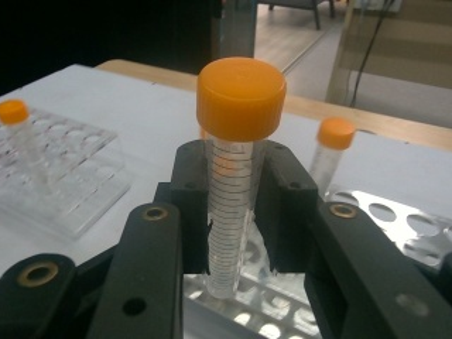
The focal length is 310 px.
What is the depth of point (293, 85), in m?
2.142
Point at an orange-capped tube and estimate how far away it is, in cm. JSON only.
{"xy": [240, 86], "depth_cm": 6.2}
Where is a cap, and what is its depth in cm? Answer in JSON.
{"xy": [12, 110], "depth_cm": 22.6}
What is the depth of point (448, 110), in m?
1.795
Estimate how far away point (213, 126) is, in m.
0.064
